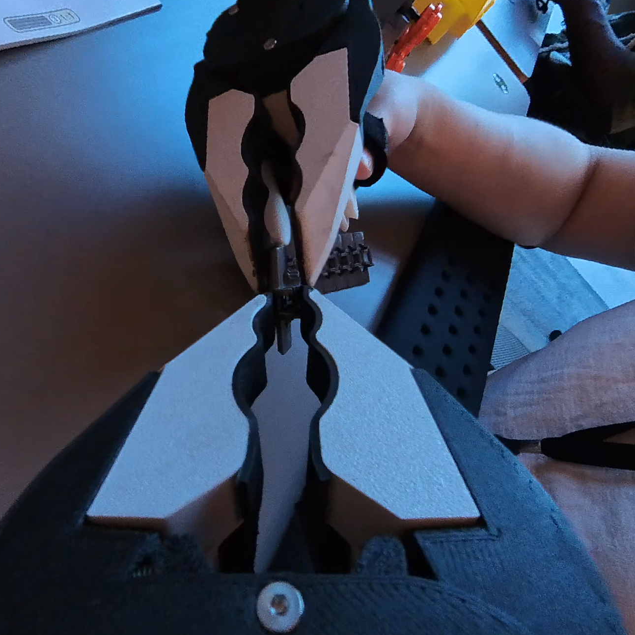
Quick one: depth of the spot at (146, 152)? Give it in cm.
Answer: ~23.5cm.
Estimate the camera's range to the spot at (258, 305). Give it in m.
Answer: ~0.121m.
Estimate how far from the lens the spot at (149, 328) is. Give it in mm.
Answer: ~199mm.
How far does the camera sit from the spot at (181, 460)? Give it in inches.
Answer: ~2.8in.
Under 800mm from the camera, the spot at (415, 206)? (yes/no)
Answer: Yes.
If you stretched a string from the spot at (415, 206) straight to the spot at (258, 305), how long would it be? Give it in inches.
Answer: ~11.8in.
